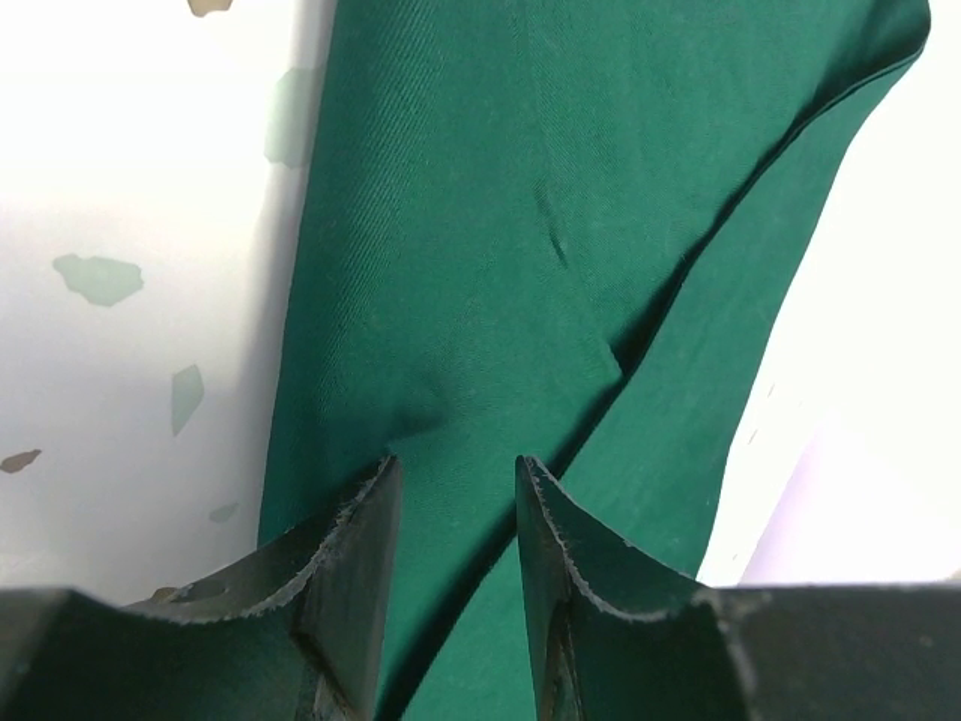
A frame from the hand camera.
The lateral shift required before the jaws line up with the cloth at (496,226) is 10 mm right.
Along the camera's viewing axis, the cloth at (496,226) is 136 mm out.
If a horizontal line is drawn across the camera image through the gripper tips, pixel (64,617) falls below it.
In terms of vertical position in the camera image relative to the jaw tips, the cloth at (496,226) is further up.
